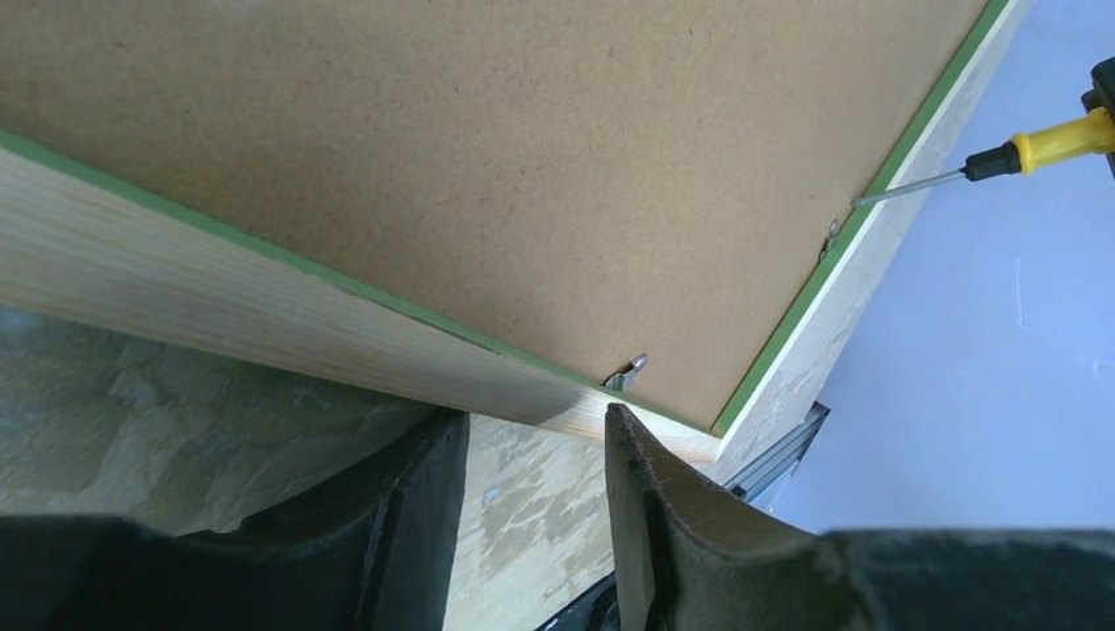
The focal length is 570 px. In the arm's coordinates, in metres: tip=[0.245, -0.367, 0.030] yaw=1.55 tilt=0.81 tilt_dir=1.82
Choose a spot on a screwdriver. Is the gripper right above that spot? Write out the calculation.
Screwdriver: pixel (1043, 147)
Spot straight below the gripper: (534, 411)
Offset right in the picture ~ 0.237 m
Offset up in the picture ~ 0.028 m
Picture right, in the arm's axes = (cos(yaw), sin(yaw)) = (cos(1.55), sin(1.55)) = (0.021, 1.000)
Picture up, in the arm's axes = (-sin(yaw), cos(yaw)) = (-1.000, 0.021)
Move = offset right * picture right + offset up * picture up = 0.237 * (0.021, 1.000) + 0.028 * (-1.000, 0.021) = (-0.023, 0.238) m
New position = tip + move = (0.245, -0.367) + (-0.023, 0.238) = (0.222, -0.129) m
Length of the move = sqrt((-0.023)**2 + 0.238**2) = 0.239 m
Lined up (within 0.02 m)? 0.239 >= 0.02, so no
